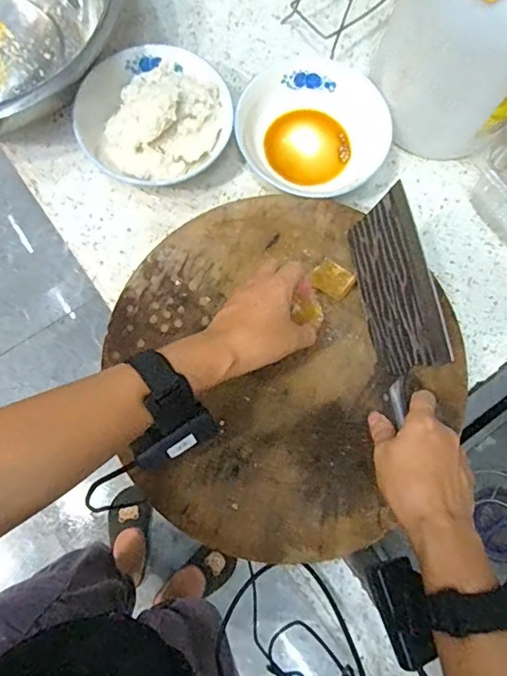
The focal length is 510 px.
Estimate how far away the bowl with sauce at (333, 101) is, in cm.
62.5
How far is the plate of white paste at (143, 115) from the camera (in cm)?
60.2
